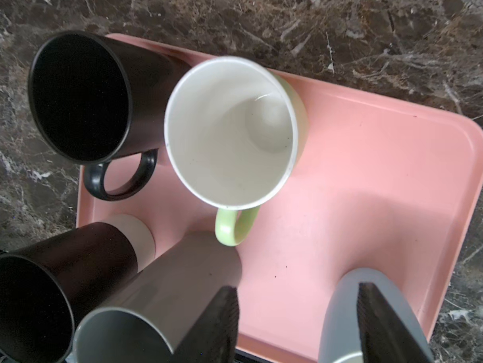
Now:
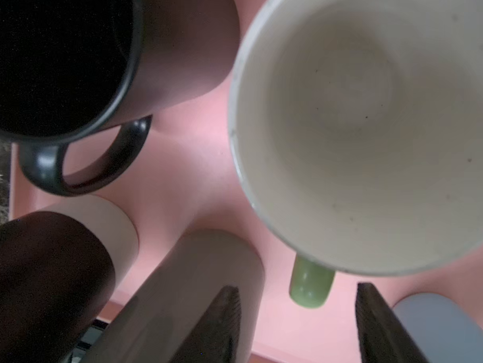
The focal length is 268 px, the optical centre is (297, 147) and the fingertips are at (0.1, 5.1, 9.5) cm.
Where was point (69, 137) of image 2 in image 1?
[104, 159]
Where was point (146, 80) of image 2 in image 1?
[142, 129]
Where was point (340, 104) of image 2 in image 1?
[266, 132]
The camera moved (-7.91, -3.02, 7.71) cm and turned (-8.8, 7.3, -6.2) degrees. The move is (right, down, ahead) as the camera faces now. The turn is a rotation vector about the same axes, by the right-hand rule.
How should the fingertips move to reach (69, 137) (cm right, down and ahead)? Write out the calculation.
In image 1: (104, 159)
Lens distortion: small
With the camera's turn undone = (104, 159) rotated by (8.8, -7.3, 6.2) degrees = (46, 91)
Disparity in y = 91 − 137 = -46 px
Pixels from centre = 91 − 147 = -56 px
Depth = (focal length × move down − pixels from centre × move ahead) ÷ disparity = (268 × (-3.02) − (-56) × 7.71) ÷ (-46) = (-809.36 − (-431.76)) ÷ (-46) = -377.6 ÷ (-46) = 8.2 cm
Right of the camera = (x − centre x) × depth ÷ focal length = (69 − 297) × 8.2 ÷ 268 = -7.0 cm
Down from the camera = (y − centre y) × depth ÷ focal length = (137 − 147) × 8.2 ÷ 268 = -0.3 cm
From the fingertips = (right, down, depth) − fingertips = (-7.0, -0.3, 8.2) − (0.1, 5.1, 9.5) = (-7.1, -5.4, -1.3) cm
Would the fingertips close on that exact spot? no
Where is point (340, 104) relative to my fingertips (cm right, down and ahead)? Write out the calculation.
In image 1: (266, 132)
Lens distortion: small
With the camera's turn undone = (266, 132) rotated by (8.8, -7.3, 6.2) degrees = (234, 84)
Disparity in x = 234 − 340 = -106 px
Pixels from centre = 234 − 297 = -63 px
Depth = (focal length × move right − pixels from centre × move ahead) ÷ disparity = (268 × (-7.91) − (-63) × 7.71) ÷ (-106) = (-2119.88 − (-485.73)) ÷ (-106) = -1634.15 ÷ (-106) = 15.4 cm
Right of the camera ≈ 2.5 cm
Down from the camera ≈ -2.3 cm
From the fingertips = (right, down, depth) − fingertips = (2.5, -2.3, 15.4) − (0.1, 5.1, 9.5) = (2.4, -7.4, 5.9) cm
Would the fingertips close on that exact spot? no
